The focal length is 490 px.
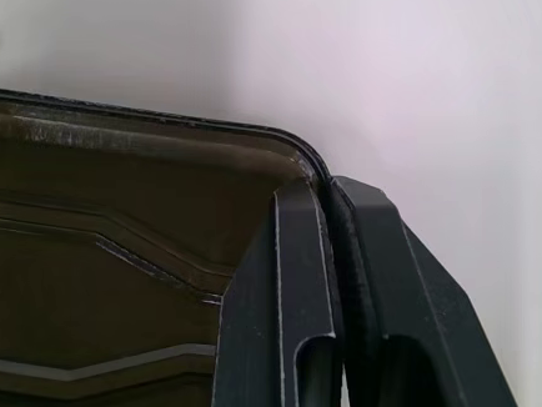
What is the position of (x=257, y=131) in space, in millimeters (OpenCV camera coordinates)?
(-3, -15, 102)

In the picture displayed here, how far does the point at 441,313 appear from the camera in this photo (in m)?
0.063

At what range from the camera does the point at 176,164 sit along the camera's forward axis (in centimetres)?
9.9

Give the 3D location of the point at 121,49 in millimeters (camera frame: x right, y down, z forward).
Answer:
(-34, -35, 109)

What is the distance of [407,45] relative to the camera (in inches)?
4.50

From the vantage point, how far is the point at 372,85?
0.368 ft

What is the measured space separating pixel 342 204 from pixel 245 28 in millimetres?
54

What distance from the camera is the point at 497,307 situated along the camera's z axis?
0.360 ft

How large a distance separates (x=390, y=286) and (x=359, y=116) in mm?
55

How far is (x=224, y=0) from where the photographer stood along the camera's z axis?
0.370 feet

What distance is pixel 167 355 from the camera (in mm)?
105

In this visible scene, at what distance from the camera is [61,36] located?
0.109 m

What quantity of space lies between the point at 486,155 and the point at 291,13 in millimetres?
55

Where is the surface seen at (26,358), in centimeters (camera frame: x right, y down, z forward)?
(-5.3, 3.4, 10.7)

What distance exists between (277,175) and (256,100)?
20 mm

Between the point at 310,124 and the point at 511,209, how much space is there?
0.161 feet

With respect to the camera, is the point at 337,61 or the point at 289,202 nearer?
the point at 289,202

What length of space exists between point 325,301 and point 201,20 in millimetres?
77

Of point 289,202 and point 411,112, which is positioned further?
point 411,112

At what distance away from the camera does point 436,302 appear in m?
0.064
